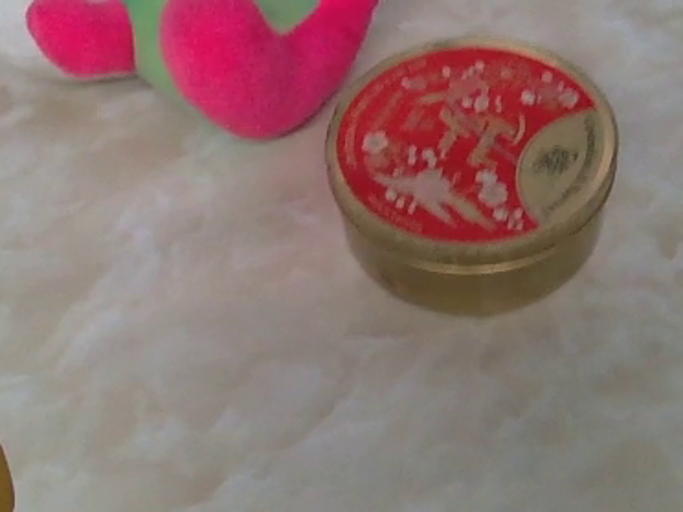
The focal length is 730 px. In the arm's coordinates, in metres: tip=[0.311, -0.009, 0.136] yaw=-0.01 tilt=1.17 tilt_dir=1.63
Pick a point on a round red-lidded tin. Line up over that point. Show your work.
Round red-lidded tin: pixel (474, 173)
Where the gripper would land: below the image
Gap right in the image ≈ 0.023 m
Gap up in the image ≈ 0.123 m
Image right, in the arm's axes = (cos(yaw), sin(yaw)) = (cos(-0.01), sin(-0.01)) = (1.000, -0.010)
Image up, in the arm's axes = (-sin(yaw), cos(yaw)) = (0.010, 1.000)
Move = gap right * image right + gap up * image up = 0.023 * (1.000, -0.010) + 0.123 * (0.010, 1.000) = (0.024, 0.123) m
New position = tip + move = (0.311, -0.009) + (0.024, 0.123) = (0.335, 0.114) m
Length of the move = sqrt(0.024^2 + 0.123^2) = 0.125 m
Lined up before the move (within 0.02 m)? 0.125 >= 0.02, so no
